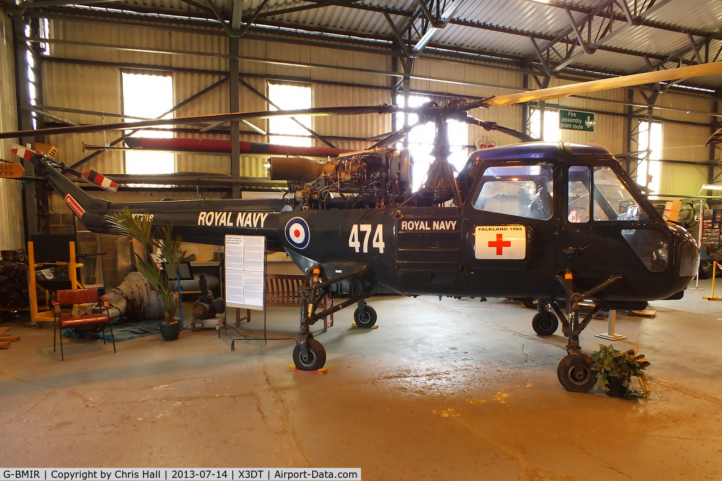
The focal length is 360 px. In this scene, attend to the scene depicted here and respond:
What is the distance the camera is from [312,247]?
4.97 meters

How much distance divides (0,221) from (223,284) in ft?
15.3

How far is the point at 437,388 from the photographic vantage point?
4.06 m

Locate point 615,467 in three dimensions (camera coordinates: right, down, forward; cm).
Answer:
(189, 169, 271)

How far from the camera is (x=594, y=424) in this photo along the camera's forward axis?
3.32m

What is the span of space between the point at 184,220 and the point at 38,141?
6434 millimetres

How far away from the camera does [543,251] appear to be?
4.03 meters

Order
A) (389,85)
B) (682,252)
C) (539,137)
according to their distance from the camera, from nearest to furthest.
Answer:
(682,252)
(389,85)
(539,137)

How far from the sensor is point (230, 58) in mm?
9430

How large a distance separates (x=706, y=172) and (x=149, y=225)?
23694mm

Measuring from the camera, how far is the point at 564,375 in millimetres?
3965

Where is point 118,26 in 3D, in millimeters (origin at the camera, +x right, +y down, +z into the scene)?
(-6287, -5550, 9453)

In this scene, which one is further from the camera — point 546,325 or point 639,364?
point 546,325

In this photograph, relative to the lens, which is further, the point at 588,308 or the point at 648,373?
the point at 588,308

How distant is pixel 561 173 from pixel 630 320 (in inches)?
202

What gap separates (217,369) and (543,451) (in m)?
3.64

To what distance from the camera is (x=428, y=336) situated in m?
5.95

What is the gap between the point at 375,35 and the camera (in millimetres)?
11227

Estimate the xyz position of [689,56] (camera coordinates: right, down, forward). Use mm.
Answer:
(12676, -7091, 14062)

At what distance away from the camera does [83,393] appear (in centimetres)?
389

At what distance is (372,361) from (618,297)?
2969mm

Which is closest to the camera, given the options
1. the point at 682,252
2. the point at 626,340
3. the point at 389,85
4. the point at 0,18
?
the point at 682,252

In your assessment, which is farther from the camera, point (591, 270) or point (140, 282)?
point (140, 282)
